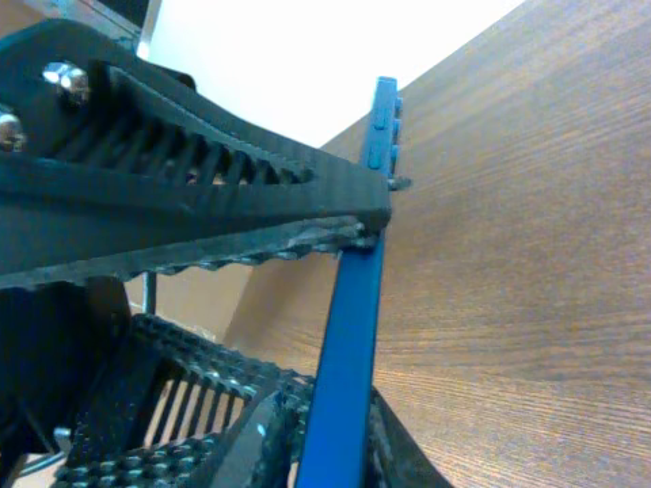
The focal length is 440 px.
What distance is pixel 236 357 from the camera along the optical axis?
14.8cm

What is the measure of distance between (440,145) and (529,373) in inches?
11.80

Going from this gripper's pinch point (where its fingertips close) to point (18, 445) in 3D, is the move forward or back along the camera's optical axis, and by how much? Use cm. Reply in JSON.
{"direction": "forward", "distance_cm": 1.8}

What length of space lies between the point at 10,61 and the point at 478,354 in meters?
0.31

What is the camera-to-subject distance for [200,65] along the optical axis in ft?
2.52

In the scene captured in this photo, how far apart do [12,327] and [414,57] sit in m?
0.61

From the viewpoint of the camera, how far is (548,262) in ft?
0.99

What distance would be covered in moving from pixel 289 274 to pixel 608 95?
1.622ft

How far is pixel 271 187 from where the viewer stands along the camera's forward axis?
0.08 meters

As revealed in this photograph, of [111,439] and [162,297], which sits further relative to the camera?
[162,297]

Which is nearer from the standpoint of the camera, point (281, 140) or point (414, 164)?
point (281, 140)

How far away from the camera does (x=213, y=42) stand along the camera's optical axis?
70.9 centimetres

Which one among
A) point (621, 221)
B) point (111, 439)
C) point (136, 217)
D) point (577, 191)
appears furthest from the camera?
point (577, 191)

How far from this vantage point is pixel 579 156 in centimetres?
32.5

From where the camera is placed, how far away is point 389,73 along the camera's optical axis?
2.109ft

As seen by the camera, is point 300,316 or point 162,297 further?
point 162,297

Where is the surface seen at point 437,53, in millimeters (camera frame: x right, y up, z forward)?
(150, 255, 588)

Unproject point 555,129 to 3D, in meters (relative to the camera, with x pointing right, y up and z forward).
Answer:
(0.188, 0.094, 0.359)

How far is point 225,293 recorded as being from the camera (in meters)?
0.82

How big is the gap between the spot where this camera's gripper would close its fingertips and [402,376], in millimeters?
294

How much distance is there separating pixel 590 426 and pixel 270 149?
237 mm

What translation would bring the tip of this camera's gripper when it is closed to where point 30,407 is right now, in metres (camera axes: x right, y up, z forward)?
(-0.073, -0.006, 0.014)

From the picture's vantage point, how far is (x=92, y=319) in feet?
0.44

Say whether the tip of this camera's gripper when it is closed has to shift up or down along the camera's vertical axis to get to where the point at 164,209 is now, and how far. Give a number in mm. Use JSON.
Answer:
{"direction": "up", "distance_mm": 40}

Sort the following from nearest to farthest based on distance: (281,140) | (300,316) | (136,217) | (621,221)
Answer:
(136,217)
(281,140)
(621,221)
(300,316)

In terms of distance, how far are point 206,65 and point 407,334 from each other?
0.61 m

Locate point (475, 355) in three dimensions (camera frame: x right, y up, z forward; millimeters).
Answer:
(108, -80, 317)
